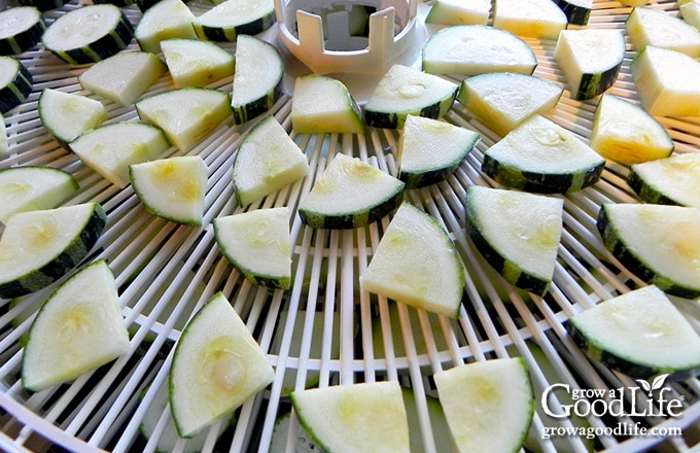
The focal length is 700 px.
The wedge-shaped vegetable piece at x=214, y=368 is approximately 0.030 m in width.
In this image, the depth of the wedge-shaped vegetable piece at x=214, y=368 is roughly 0.209 m.
